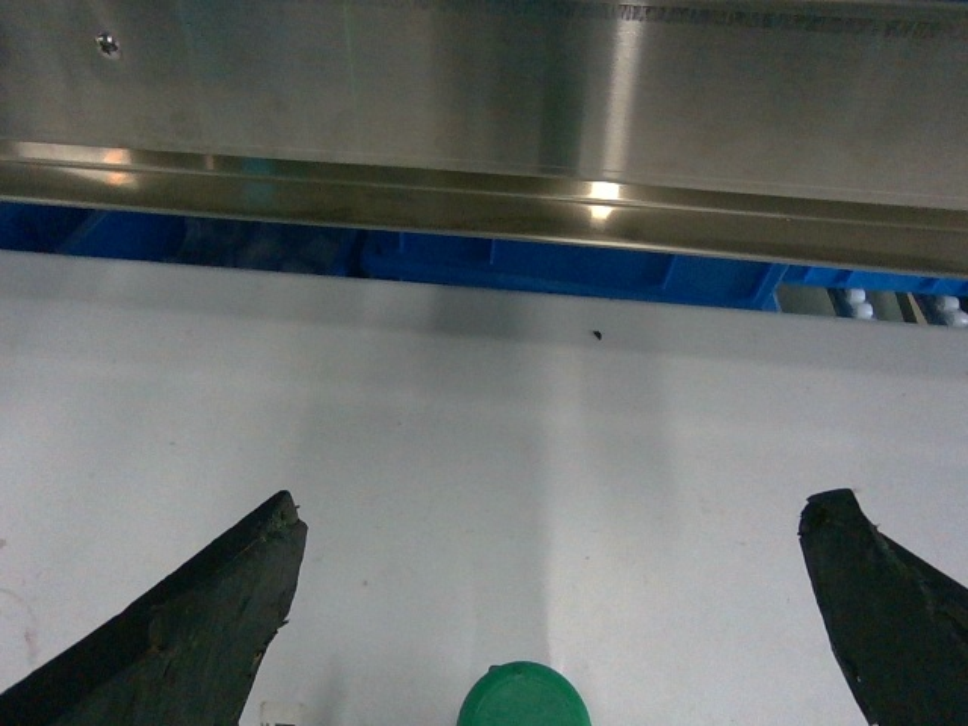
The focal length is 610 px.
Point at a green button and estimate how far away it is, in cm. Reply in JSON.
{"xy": [519, 694], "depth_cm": 16.4}
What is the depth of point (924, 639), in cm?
7.5
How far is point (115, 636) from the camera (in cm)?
6.8
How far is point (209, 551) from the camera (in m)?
0.08
